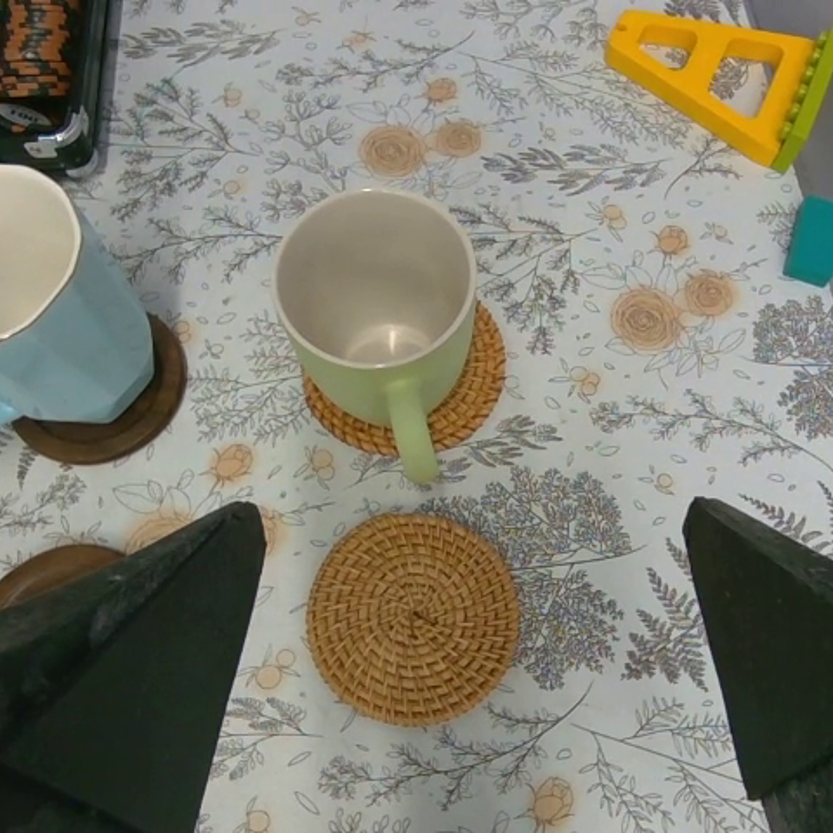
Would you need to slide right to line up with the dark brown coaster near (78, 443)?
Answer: No.
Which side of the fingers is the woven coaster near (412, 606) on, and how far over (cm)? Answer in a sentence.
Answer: With respect to the gripper tips, the lateral displacement of the woven coaster near (412, 606) is 3.0 centimetres to the left.
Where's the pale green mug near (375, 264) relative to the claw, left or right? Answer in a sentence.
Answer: For alignment with the pale green mug near (375, 264), the direction of travel is left.
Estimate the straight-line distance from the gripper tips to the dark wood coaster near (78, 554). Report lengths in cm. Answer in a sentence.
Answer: The straight-line distance between the gripper tips and the dark wood coaster near (78, 554) is 28.2 centimetres.
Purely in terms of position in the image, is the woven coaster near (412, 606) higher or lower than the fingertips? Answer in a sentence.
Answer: In the image, the woven coaster near (412, 606) appears lower than the fingertips.
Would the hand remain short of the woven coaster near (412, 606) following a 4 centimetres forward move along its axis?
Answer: Yes.
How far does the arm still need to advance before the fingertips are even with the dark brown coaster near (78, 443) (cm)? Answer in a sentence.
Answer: The axial distance from the jaws to the dark brown coaster near (78, 443) is 15.0 centimetres.
